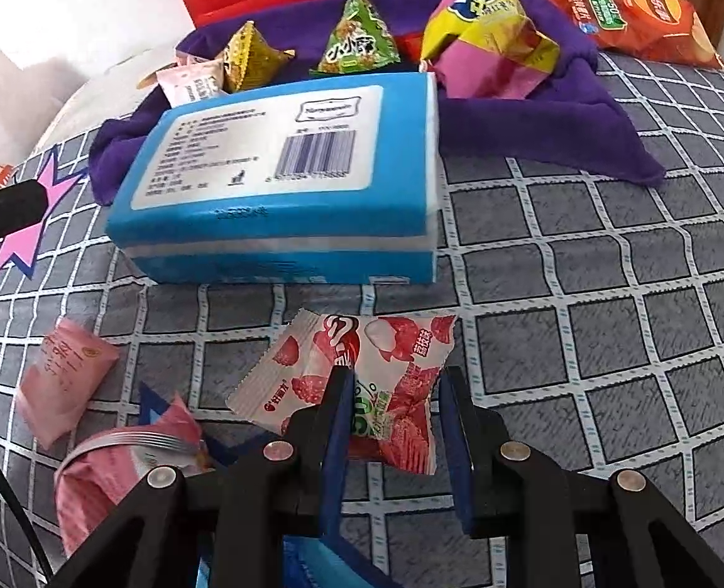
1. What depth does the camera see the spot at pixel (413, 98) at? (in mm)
149
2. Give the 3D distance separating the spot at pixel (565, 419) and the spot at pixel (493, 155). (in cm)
14.9
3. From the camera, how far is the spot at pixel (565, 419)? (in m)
0.133
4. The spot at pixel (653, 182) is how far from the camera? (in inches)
6.9
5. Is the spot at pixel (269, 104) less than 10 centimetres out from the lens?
no
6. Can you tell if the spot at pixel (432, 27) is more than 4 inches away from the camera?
yes
